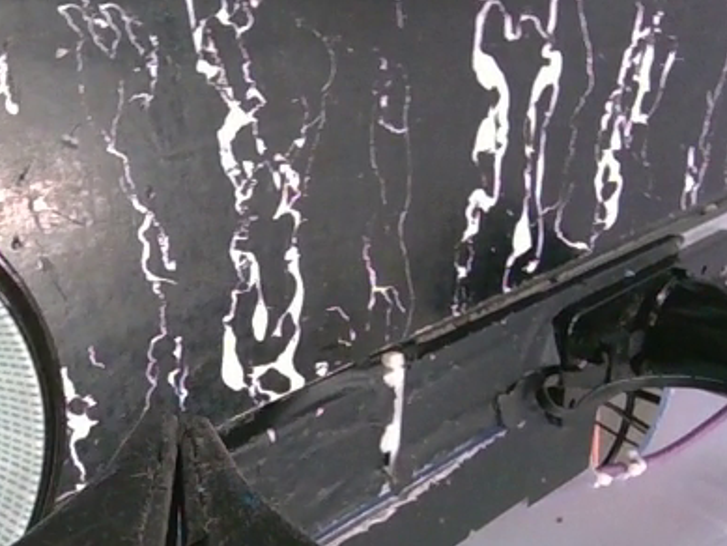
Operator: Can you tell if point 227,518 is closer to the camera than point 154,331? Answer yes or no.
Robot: yes
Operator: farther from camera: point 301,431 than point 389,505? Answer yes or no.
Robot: no
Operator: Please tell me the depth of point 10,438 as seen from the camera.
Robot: 161 millimeters
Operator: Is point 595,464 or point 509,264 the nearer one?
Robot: point 509,264
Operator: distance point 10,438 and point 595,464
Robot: 441 millimeters
